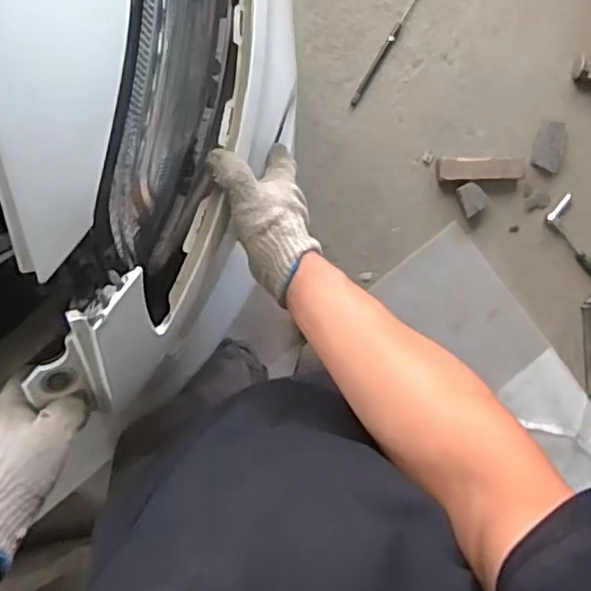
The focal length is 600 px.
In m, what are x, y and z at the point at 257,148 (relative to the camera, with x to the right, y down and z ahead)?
(-0.037, -0.151, 0.588)

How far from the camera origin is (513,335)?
1354 millimetres

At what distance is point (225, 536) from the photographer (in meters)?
0.390

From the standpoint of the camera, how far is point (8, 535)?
0.497 metres

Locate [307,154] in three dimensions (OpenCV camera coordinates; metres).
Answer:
(0.028, -0.317, 1.285)

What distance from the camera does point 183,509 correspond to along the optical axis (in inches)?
16.67

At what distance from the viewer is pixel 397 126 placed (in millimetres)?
1291

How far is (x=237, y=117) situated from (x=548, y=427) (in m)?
1.157

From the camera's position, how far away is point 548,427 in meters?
1.390

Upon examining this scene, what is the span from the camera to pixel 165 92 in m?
0.455

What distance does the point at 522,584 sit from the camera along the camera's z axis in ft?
0.973

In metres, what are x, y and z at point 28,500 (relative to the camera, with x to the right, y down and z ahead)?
(-0.185, 0.132, 0.504)

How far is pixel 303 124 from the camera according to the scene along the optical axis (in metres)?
1.275
